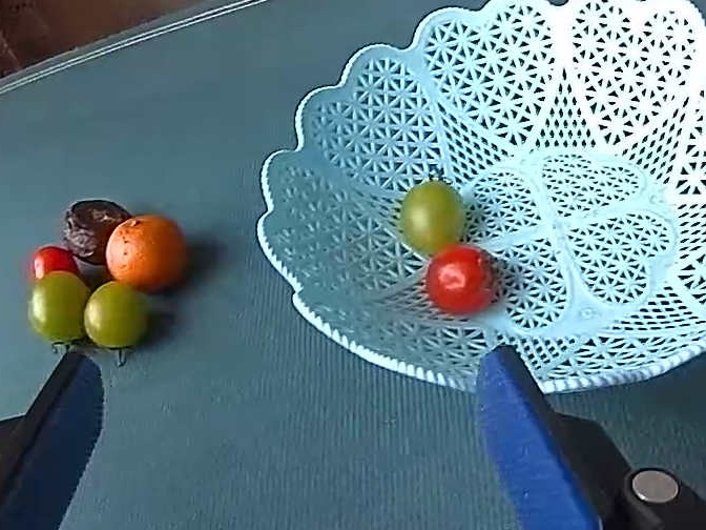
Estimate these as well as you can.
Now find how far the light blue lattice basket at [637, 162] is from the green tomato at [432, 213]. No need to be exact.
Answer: 0.10 metres
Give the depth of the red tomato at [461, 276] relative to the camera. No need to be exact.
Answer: 0.23 metres
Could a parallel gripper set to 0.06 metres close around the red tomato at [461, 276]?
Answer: Yes
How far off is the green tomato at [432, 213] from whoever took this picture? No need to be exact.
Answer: 0.26 metres
